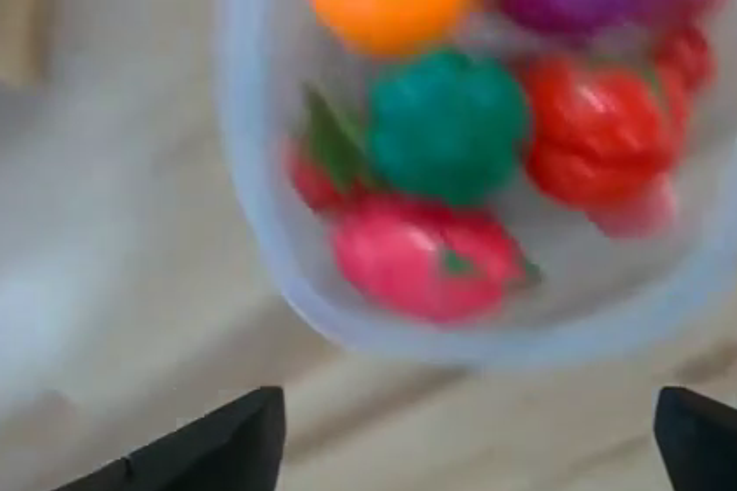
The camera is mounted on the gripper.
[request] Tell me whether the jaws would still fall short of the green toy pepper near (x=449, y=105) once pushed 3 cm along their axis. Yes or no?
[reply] yes
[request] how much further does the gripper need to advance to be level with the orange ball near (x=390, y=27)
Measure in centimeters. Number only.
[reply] 7.2
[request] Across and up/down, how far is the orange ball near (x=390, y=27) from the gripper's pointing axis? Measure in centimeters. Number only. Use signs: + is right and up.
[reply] [-2.2, 7.7]
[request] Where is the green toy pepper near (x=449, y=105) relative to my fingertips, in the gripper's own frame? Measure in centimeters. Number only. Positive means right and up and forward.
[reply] [-0.6, 5.7, 7.0]
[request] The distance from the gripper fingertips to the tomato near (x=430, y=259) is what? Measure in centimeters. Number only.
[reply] 8.4
